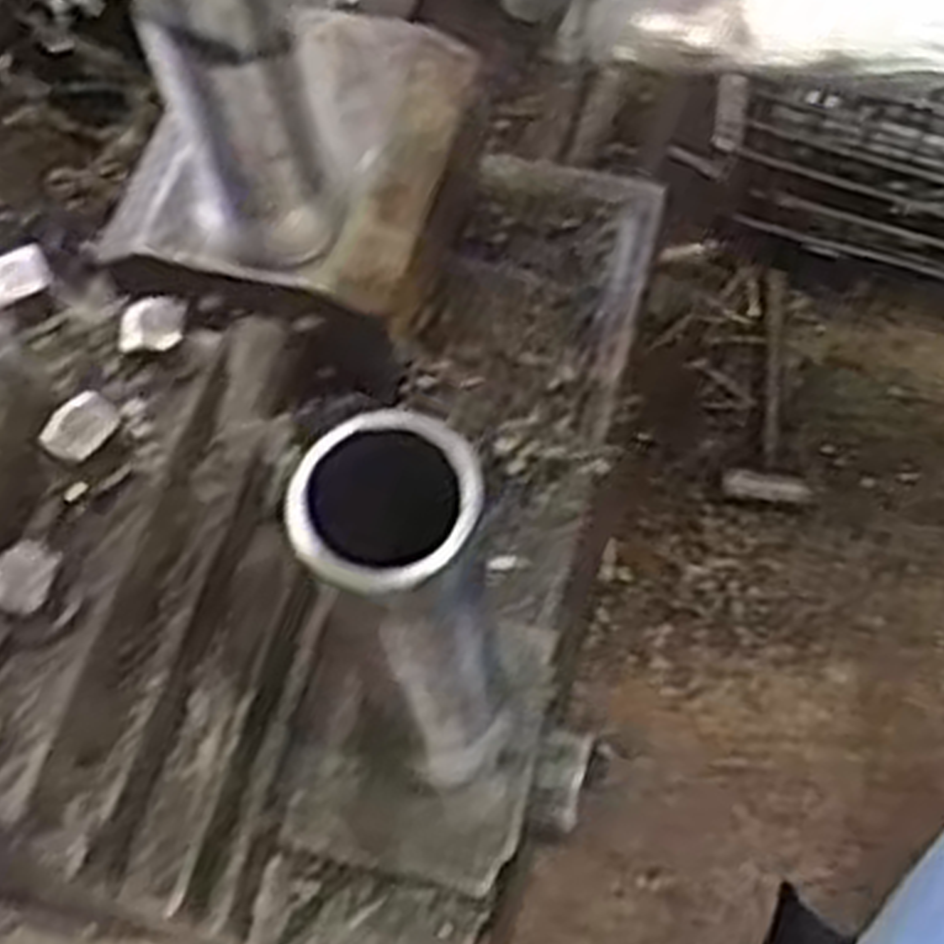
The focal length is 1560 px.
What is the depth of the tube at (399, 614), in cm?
49.7
